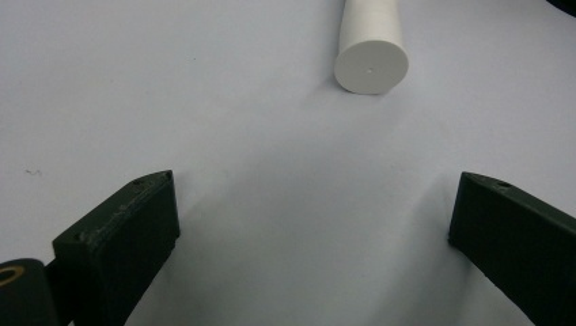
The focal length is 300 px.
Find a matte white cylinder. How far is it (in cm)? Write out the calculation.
Pixel: (371, 67)
Opposite edges: (340, 46), (401, 46)
Span in pixels = 401 - 340 = 61 px
True span ~ 2.1 cm
Depth = focal length * true span / span in pixels = 300 * 2.1 / 61 = 10.3 cm
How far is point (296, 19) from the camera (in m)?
0.15
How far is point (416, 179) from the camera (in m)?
0.11
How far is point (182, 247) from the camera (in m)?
0.10
